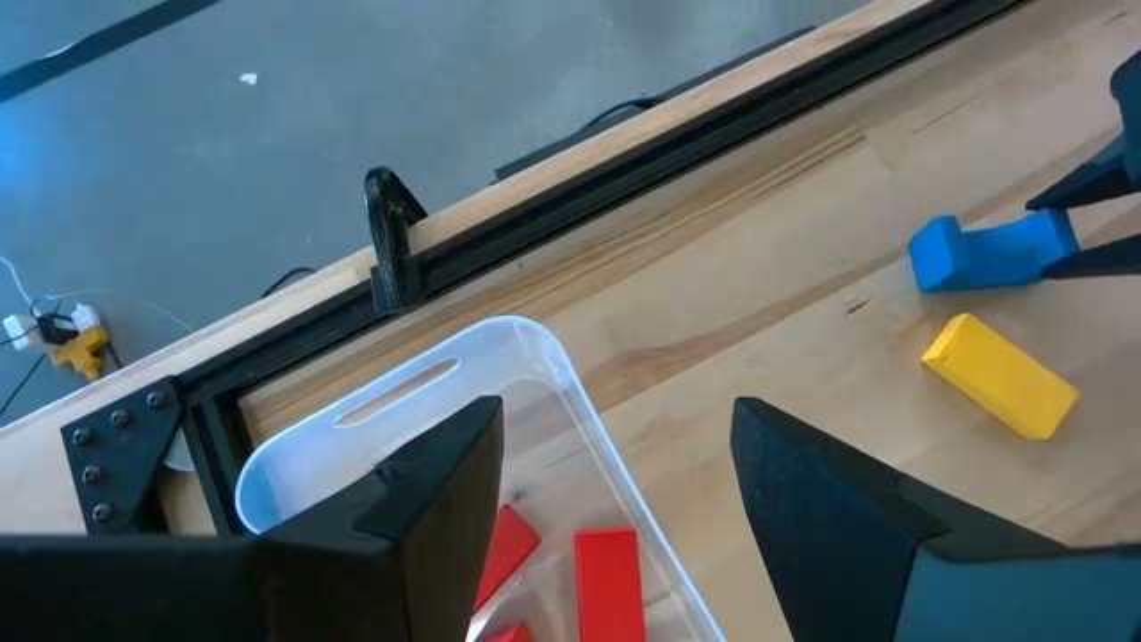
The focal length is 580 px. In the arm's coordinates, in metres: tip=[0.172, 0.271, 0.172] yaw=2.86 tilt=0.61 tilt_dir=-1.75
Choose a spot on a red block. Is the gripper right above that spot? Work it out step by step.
Red block: at (612, 616)
Where the gripper would land: (625, 460)
Gap right in the picture ≈ -0.007 m
Gap up in the picture ≈ -0.069 m
Picture right, in the arm's axes = (cos(yaw), sin(yaw)) = (cos(2.86), sin(2.86)) = (-0.961, 0.278)
Picture up, in the arm's axes = (-sin(yaw), cos(yaw)) = (-0.278, -0.961)
Move = gap right × picture right + gap up × picture up = -0.007 × (-0.961, 0.278) + (-0.069) × (-0.278, -0.961) = (0.026, 0.064) m
New position = tip + move = (0.172, 0.271) + (0.026, 0.064) = (0.198, 0.335) m
Length of the move = √(0.026² + 0.064²) = 0.069 m
Lined up (within 0.02 m)? 0.069 ≥ 0.02, so no
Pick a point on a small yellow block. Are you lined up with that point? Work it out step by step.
Small yellow block: at (976, 359)
Where the gripper would land: (625, 460)
Gap right in the picture ≈ 0.171 m
Gap up in the picture ≈ 0.045 m
Picture right, in the arm's axes = (cos(yaw), sin(yaw)) = (cos(2.86), sin(2.86)) = (-0.961, 0.278)
Picture up, in the arm's axes = (-sin(yaw), cos(yaw)) = (-0.278, -0.961)
Move = gap right × picture right + gap up × picture up = 0.171 × (-0.961, 0.278) + 0.045 × (-0.278, -0.961) = (-0.177, 0.004) m
New position = tip + move = (0.172, 0.271) + (-0.177, 0.004) = (-0.005, 0.275) m
Length of the move = √((-0.177)² + 0.004²) = 0.177 m
Lined up (within 0.02 m)? 0.177 ≥ 0.02, so no
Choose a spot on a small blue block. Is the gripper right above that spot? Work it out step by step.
Small blue block: at (995, 257)
Where the gripper would land: (625, 460)
Gap right in the picture ≈ 0.187 m
Gap up in the picture ≈ 0.096 m
Picture right, in the arm's axes = (cos(yaw), sin(yaw)) = (cos(2.86), sin(2.86)) = (-0.961, 0.278)
Picture up, in the arm's axes = (-sin(yaw), cos(yaw)) = (-0.278, -0.961)
Move = gap right × picture right + gap up × picture up = 0.187 × (-0.961, 0.278) + 0.096 × (-0.278, -0.961) = (-0.206, -0.040) m
New position = tip + move = (0.172, 0.271) + (-0.206, -0.040) = (-0.034, 0.231) m
Length of the move = √((-0.206)² + (-0.040)²) = 0.210 m
Lined up (within 0.02 m)? 0.210 ≥ 0.02, so no
